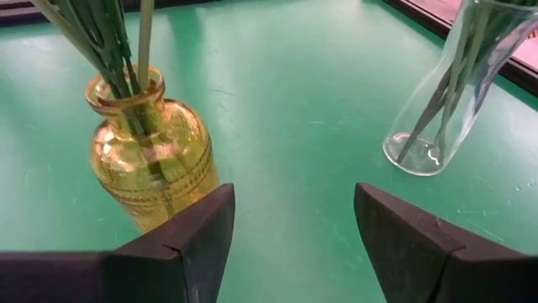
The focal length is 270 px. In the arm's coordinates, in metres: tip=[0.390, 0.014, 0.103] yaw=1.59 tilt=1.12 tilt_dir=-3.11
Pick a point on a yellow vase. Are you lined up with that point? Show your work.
Yellow vase: pixel (150, 160)
Spot straight below the gripper: (288, 286)
Gap right in the picture ≈ -0.070 m
Gap up in the picture ≈ 0.029 m
Picture right, in the arm's axes = (cos(yaw), sin(yaw)) = (cos(1.59), sin(1.59)) = (-0.019, 1.000)
Picture up, in the arm's axes = (-sin(yaw), cos(yaw)) = (-1.000, -0.019)
Move = gap right · picture right + gap up · picture up = -0.070 · (-0.019, 1.000) + 0.029 · (-1.000, -0.019) = (-0.028, -0.071) m
New position = tip + move = (0.390, 0.014) + (-0.028, -0.071) = (0.362, -0.057) m
Length of the move = √((-0.028)² + (-0.071)²) = 0.076 m
Lined up (within 0.02 m)? 0.076 ≥ 0.02, so no
